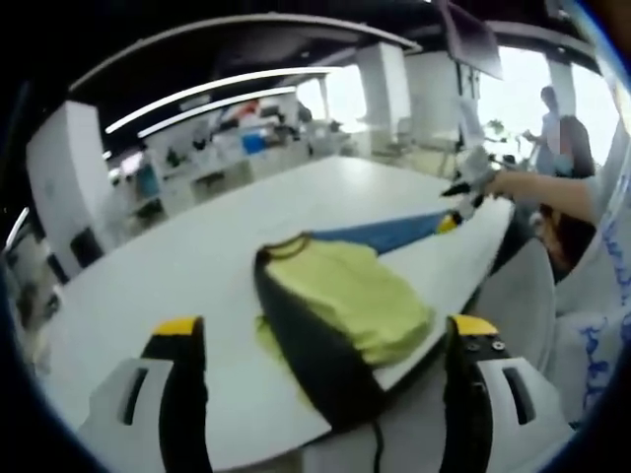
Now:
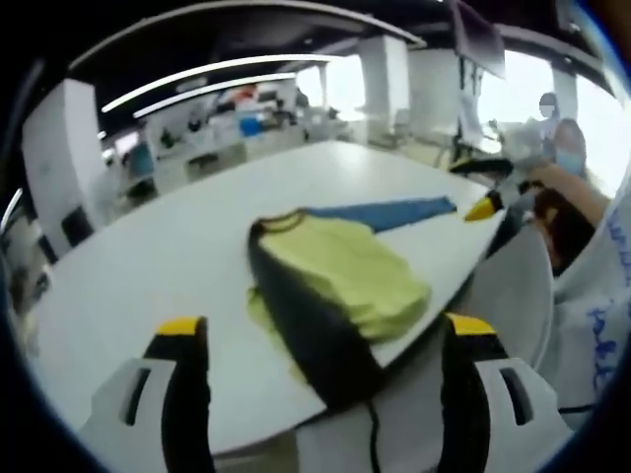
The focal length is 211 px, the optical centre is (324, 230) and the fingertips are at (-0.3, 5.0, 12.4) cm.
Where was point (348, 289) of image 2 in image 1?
[352, 315]
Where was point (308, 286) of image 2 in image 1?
[312, 312]
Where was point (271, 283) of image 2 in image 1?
[277, 310]
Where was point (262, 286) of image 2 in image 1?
[269, 313]
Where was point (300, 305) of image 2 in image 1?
[304, 331]
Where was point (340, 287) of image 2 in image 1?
[344, 314]
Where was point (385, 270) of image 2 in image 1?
[388, 295]
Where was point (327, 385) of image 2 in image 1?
[331, 407]
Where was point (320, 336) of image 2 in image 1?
[323, 359]
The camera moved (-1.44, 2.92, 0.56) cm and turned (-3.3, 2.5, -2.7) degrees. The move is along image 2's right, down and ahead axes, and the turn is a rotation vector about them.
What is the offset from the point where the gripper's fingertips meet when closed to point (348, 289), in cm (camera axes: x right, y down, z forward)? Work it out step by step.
Match in image 1: (352, 315)
Lens distortion: too large to triangulate
Depth by eye ≈ 33.3 cm
Right of the camera ≈ 4.0 cm
Down from the camera ≈ 9.5 cm
Offset = (right, down, depth) - fingertips = (4.0, 9.5, 33.3) - (-0.3, 5.0, 12.4) = (4.3, 4.5, 20.9) cm
Between the fingers? no
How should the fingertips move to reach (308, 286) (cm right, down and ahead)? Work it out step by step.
Match in image 1: (312, 312)
Lens distortion: too large to triangulate
Depth by eye ≈ 34.3 cm
Right of the camera ≈ -2.7 cm
Down from the camera ≈ 9.3 cm
Offset = (right, down, depth) - fingertips = (-2.7, 9.3, 34.3) - (-0.3, 5.0, 12.4) = (-2.4, 4.3, 21.9) cm
Between the fingers? no
